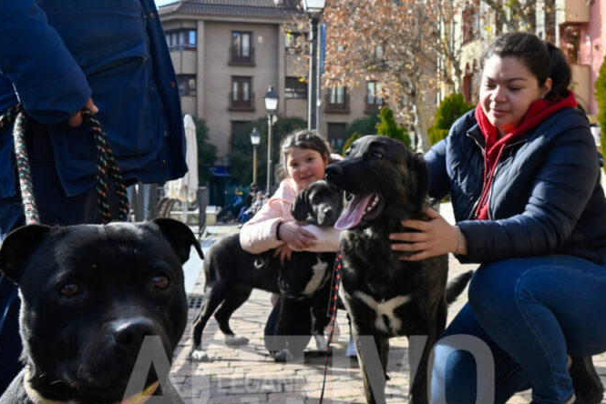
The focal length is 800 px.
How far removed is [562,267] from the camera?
3.44 metres

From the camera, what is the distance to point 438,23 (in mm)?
27622

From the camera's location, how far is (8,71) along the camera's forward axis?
2.34 meters

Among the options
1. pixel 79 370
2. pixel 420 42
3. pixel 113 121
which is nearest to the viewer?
pixel 79 370

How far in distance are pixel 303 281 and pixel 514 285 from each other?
6.77 ft

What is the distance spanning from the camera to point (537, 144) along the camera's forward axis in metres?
3.48

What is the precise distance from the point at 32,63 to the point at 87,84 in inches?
7.6

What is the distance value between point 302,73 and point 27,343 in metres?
42.9

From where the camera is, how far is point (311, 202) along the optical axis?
416 centimetres

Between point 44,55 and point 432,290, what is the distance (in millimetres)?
1883

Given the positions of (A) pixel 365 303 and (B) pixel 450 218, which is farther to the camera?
(B) pixel 450 218

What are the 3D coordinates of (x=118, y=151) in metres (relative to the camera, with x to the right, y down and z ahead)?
(-0.64, -0.18, 2.77)

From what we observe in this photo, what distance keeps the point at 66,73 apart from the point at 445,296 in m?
2.03

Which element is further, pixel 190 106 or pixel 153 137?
pixel 190 106

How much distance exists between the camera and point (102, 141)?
8.09 ft

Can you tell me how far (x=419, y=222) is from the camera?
10.7 ft

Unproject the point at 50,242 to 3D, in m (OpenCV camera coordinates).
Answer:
(-0.65, 0.10, 2.10)

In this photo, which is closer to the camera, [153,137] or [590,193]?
[153,137]

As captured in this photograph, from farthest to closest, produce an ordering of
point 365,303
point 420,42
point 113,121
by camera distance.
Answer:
point 420,42, point 365,303, point 113,121

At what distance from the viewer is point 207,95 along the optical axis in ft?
188

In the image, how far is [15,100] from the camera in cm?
263

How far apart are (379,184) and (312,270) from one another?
77.1 inches

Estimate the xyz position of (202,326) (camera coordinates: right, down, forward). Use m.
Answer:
(-0.68, 0.84, 5.53)
